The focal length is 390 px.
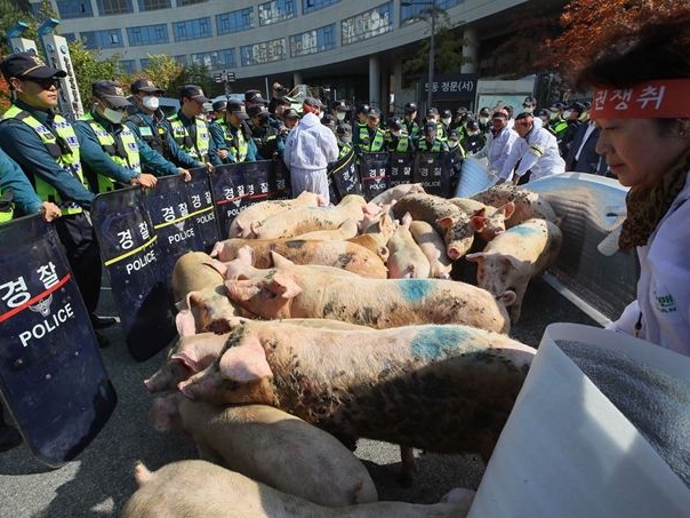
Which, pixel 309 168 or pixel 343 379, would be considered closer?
pixel 343 379

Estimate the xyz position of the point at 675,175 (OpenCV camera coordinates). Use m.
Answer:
(1.29, -0.32, 1.54)

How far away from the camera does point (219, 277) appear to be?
4.42 metres

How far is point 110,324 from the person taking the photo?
5.16 meters

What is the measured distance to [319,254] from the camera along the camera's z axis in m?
4.56

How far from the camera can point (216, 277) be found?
14.5 feet

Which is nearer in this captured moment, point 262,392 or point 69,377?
point 262,392

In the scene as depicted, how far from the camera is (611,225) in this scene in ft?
13.4

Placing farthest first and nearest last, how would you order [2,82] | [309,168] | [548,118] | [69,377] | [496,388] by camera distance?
[2,82]
[548,118]
[309,168]
[69,377]
[496,388]

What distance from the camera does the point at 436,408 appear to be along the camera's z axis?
2.28 meters

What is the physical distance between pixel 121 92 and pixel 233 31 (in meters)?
56.6

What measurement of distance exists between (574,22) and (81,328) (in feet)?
66.3

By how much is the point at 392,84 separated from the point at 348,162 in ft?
139

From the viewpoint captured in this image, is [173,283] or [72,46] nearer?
[173,283]

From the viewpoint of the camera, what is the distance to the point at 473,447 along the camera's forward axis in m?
2.37

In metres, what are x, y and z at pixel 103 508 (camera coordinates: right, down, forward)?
(-1.70, 1.75, 2.69)

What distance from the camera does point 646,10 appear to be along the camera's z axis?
1839mm

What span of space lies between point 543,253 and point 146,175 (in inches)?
195

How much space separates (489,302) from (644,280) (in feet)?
5.15

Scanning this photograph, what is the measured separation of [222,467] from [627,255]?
3831 millimetres

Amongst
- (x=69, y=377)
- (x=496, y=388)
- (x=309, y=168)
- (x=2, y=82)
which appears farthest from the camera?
(x=2, y=82)

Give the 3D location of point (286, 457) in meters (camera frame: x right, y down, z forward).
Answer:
(-0.34, 1.14, 2.22)

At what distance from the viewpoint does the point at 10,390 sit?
106 inches
